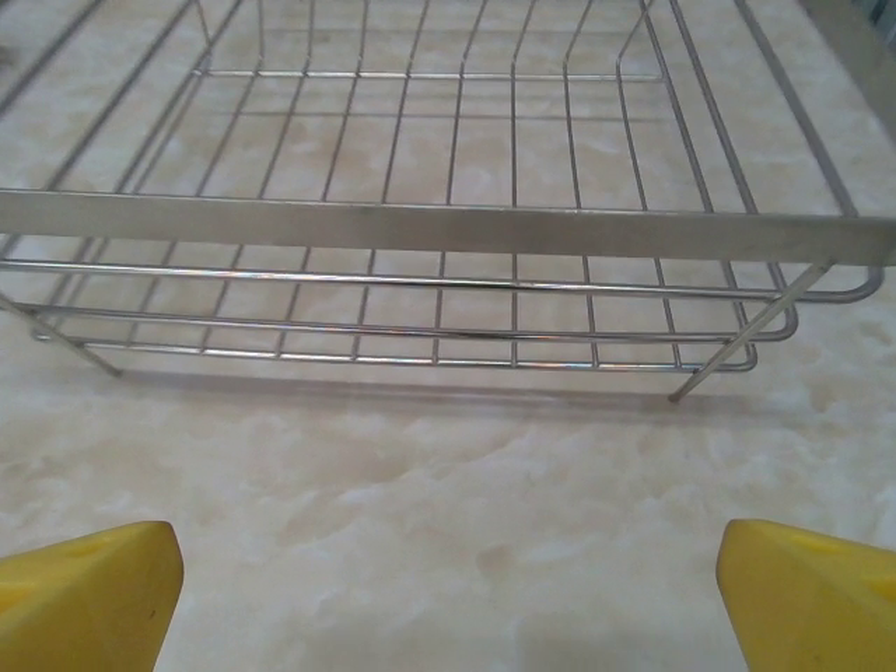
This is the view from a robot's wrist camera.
In your own frame, how far and which ways do you need to move to touch the dish rack at (409, 182)? [inches] Roughly is fine. Digits only. Positive means right and up and forward.
-1, 1, 10
